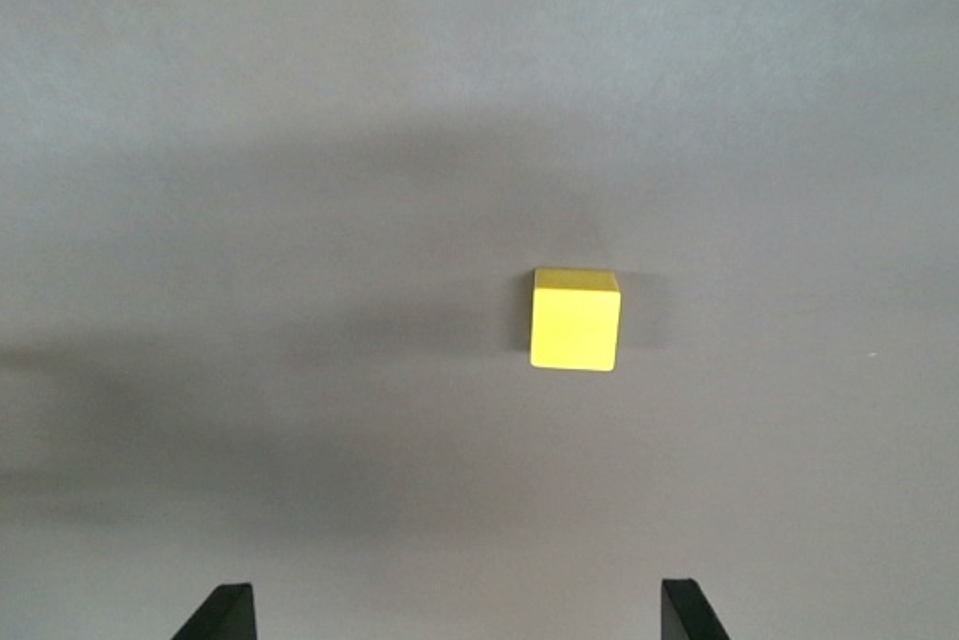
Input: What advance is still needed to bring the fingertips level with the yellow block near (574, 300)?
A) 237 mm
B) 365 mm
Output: A) 237 mm
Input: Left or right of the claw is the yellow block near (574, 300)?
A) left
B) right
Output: B) right
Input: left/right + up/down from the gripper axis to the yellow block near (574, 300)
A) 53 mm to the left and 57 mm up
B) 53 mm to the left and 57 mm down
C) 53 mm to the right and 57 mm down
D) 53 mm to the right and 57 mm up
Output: D) 53 mm to the right and 57 mm up
